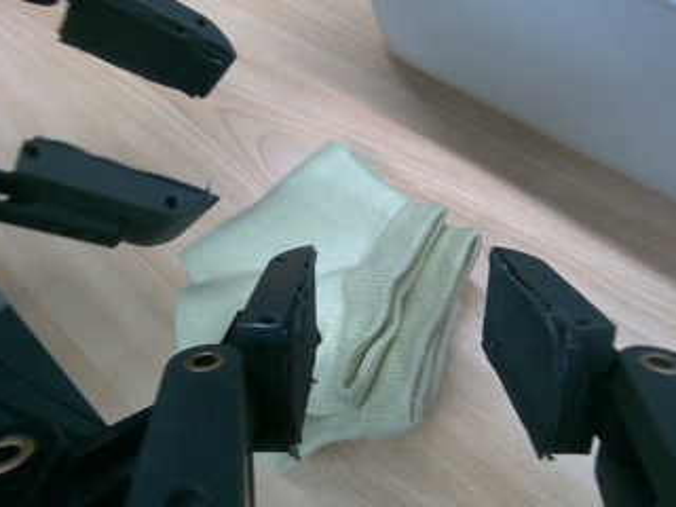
10 centimetres — is the surface at (558, 446) closer than that to the camera? yes
What distance is there between the surface at (96, 307) and the surface at (565, 58)? About 19.9 centimetres.
From this vantage point, how far off is the surface at (457, 178)? That's 18.1 centimetres.
Depth reading at the surface at (436, 307)? Close to 11.3 centimetres.
